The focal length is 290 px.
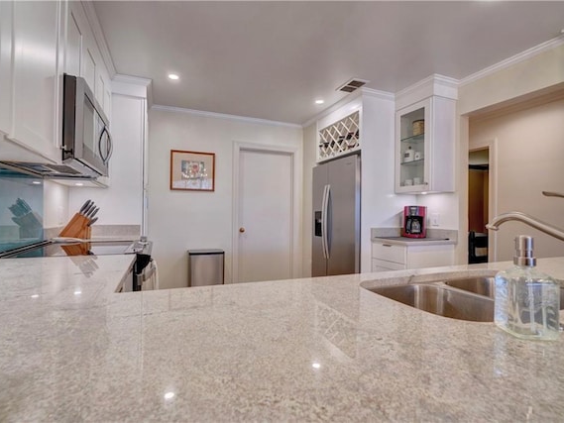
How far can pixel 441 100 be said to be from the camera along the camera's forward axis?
2778mm

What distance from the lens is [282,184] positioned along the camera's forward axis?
4.12m

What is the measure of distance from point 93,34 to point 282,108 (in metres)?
2.02

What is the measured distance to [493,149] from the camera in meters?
3.69

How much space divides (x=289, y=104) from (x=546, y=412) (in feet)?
10.9

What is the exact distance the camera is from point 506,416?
13.7 inches

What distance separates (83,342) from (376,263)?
2.85 metres

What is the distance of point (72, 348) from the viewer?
463 mm

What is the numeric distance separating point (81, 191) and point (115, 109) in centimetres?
79

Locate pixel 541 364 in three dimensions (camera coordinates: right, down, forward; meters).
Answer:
(0.41, 0.24, 0.48)

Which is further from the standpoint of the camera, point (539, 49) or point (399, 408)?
point (539, 49)

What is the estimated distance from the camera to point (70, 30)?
1.44 meters

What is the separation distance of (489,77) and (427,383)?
3028 mm

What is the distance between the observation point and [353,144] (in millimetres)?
3125

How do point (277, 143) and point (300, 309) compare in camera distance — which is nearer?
point (300, 309)

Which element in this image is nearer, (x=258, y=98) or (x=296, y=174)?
(x=258, y=98)

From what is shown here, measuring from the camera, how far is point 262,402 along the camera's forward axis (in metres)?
0.34

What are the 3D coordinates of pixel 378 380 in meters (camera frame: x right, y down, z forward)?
(0.13, 0.23, 0.40)

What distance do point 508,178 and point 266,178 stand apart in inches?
115

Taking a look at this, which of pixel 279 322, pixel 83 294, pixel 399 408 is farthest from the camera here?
pixel 83 294

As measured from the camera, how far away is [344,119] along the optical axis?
3289 millimetres

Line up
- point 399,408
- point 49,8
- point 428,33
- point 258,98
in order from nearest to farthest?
point 399,408 → point 49,8 → point 428,33 → point 258,98

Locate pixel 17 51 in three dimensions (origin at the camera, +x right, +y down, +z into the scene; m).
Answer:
(-0.88, -0.54, 0.93)
